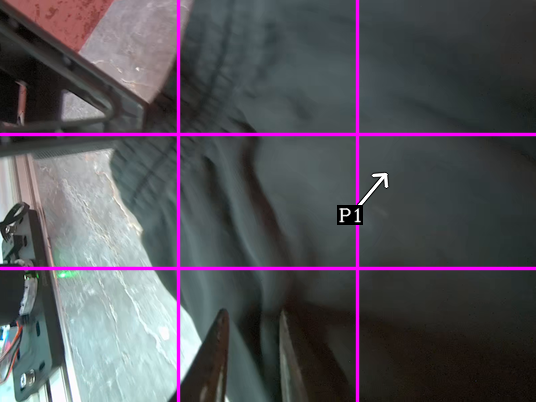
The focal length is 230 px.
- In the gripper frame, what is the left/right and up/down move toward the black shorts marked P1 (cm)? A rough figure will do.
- Right by 5cm, up by 6cm
